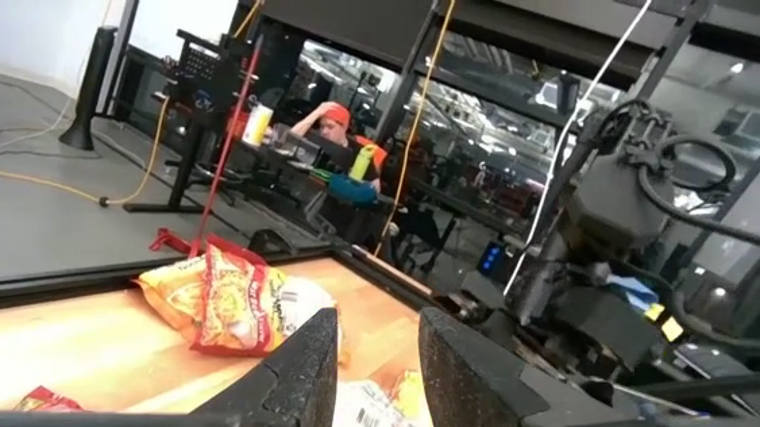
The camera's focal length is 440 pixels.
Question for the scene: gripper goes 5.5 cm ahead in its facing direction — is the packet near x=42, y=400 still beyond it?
yes
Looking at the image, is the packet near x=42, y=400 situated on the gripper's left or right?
Confirmed: left.
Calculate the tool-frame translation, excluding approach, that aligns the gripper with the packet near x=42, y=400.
You'd move 19.5 cm to the left and 12.8 cm down.
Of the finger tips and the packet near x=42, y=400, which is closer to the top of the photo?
The finger tips are nearer the top of the photo than the packet near x=42, y=400.
